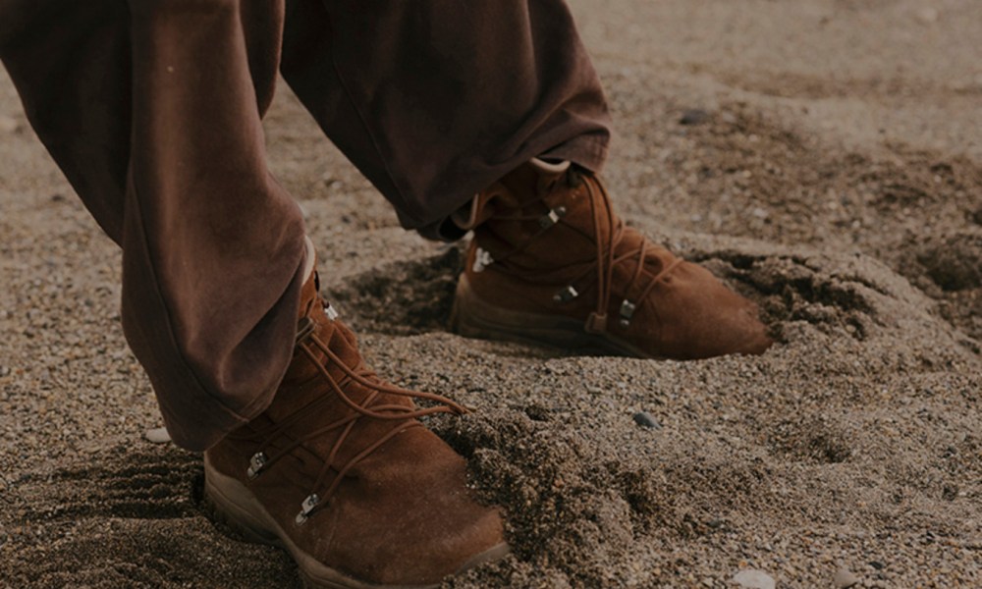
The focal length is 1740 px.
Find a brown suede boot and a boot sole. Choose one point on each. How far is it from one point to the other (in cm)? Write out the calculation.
Brown suede boot: at (586, 277), depth ~ 147.1 cm
Boot sole: at (530, 327), depth ~ 150.0 cm
Difference in the image plane ~ 6.3 cm
Depth difference = 150.0 - 147.1 = 2.9 cm
Total distance = sqrt(difference in the image plane**2 + depth difference**2) = sqrt(6.3**2 + 2.9**2) = 6.9 cm
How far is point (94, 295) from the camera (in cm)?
159.9
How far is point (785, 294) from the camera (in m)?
1.510
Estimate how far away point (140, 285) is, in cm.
107.4
